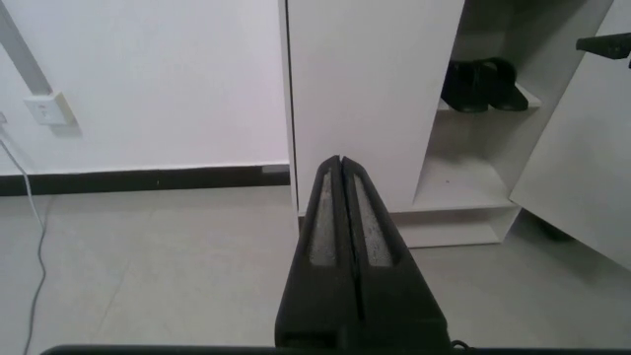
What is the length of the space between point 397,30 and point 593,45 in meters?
0.20

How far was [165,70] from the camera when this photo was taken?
63.4 centimetres

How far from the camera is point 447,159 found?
0.70 meters

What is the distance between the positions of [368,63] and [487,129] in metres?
0.41

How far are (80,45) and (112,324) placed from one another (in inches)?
20.42

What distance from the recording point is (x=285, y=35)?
0.38 meters

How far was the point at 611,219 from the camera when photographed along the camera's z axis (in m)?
0.47

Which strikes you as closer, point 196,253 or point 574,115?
point 574,115

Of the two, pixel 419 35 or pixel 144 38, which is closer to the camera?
pixel 419 35

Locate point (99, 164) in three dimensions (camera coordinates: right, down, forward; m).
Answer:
(-0.502, -0.044, 0.752)

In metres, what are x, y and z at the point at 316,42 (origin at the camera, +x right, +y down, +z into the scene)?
(0.007, -0.173, 0.393)

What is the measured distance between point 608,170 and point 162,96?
0.79 metres

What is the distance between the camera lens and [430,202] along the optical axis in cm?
60.8

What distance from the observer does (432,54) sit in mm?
415

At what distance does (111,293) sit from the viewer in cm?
60.8

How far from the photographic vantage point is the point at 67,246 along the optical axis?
0.68 m

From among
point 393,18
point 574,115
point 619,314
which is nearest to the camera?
point 393,18

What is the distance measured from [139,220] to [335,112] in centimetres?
54.1

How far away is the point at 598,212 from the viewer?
48.5 cm

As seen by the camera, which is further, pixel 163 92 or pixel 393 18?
pixel 163 92

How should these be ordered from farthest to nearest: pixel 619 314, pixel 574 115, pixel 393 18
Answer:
1. pixel 619 314
2. pixel 574 115
3. pixel 393 18

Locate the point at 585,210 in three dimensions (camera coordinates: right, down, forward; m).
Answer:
(0.437, 0.044, 0.501)

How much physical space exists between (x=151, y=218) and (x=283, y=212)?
0.30 m
